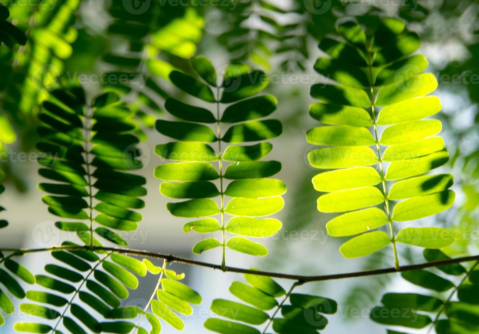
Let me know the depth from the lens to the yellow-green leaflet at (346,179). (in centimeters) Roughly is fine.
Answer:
12 centimeters.
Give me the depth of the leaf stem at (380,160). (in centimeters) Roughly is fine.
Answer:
12 centimeters.
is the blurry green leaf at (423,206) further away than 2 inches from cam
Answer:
Yes.
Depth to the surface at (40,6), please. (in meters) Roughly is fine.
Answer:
0.14 meters.
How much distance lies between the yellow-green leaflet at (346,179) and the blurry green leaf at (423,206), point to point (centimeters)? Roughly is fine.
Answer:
2 centimeters.
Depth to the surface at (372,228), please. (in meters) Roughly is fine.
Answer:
0.12 meters.
